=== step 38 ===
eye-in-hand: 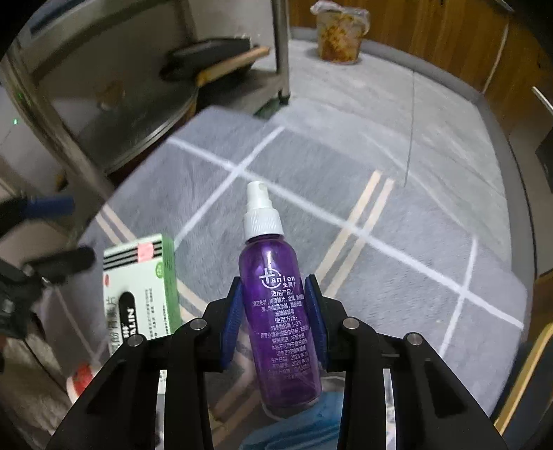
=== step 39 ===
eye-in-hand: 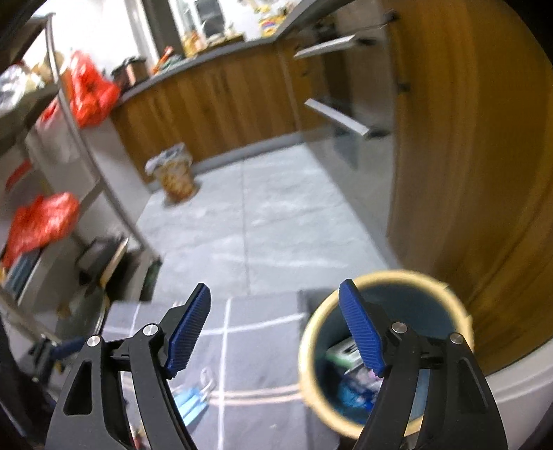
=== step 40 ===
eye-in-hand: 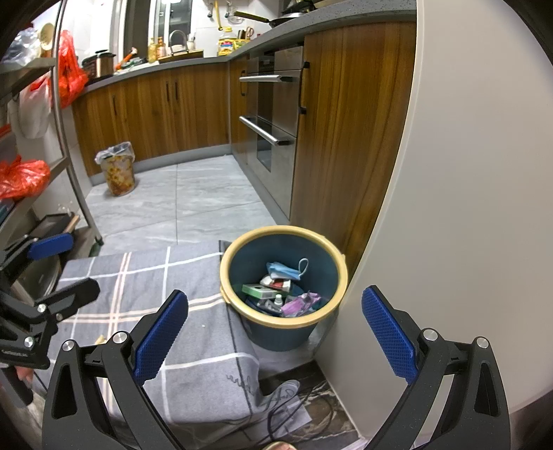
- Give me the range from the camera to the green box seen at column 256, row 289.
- ~20.0 inches
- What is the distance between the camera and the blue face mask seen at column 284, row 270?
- ~21.6 inches
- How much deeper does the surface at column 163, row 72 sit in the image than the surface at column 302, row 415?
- ~26.3 inches
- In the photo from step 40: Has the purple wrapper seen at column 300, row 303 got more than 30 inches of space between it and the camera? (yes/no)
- No
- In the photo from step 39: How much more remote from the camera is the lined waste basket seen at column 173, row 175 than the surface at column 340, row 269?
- ~18.0 inches
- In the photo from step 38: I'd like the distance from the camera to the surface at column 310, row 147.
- ~8.4 inches
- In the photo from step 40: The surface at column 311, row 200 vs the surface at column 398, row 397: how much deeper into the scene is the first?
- ~15.5 inches
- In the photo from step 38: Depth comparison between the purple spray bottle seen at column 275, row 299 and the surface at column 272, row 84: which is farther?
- The surface at column 272, row 84
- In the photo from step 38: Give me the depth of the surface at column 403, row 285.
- ~5.8 inches
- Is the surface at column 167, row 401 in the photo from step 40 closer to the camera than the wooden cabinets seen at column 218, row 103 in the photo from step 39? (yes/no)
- Yes
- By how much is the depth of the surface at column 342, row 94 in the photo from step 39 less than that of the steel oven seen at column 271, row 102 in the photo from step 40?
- 7.3 inches
